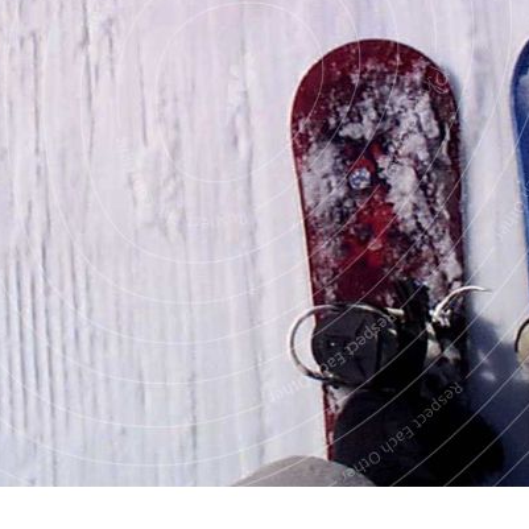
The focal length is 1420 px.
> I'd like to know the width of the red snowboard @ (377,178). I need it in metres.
0.27
